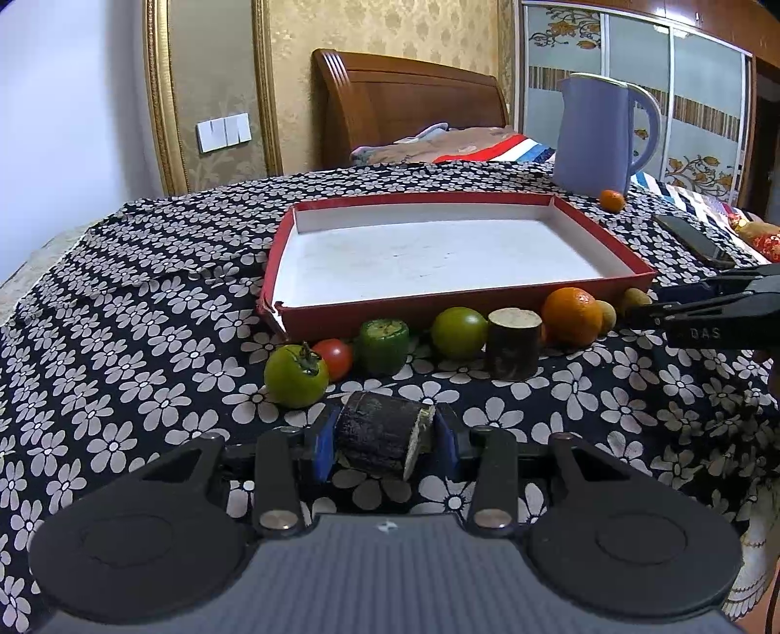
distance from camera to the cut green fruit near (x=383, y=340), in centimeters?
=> The depth is 21.3 cm.
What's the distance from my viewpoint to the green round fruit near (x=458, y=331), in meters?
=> 0.215 m, roughly.
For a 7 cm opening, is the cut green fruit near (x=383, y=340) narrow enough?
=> yes
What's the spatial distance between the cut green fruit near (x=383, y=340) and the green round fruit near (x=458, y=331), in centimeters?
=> Roughly 4.5 cm.
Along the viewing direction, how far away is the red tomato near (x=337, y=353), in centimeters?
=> Roughly 21.3 cm from the viewpoint.
